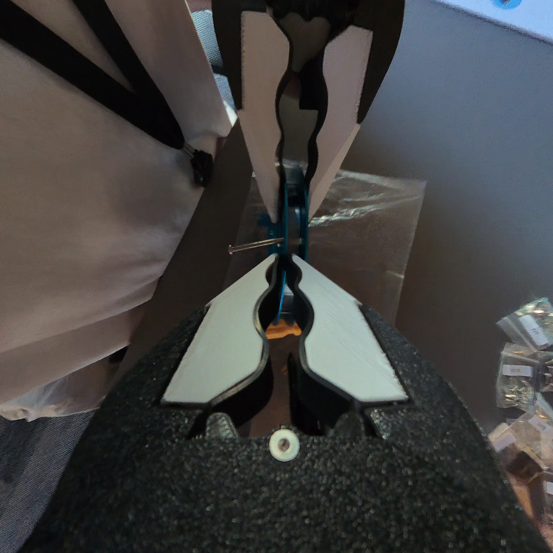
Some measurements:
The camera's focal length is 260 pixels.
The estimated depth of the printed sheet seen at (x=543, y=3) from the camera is 28.4 cm.
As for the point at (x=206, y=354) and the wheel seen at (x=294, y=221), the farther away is the wheel seen at (x=294, y=221).
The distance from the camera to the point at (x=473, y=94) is 27.8 cm.
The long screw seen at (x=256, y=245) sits 16.9 cm from the camera.
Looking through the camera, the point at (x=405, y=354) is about 7.3 cm away.
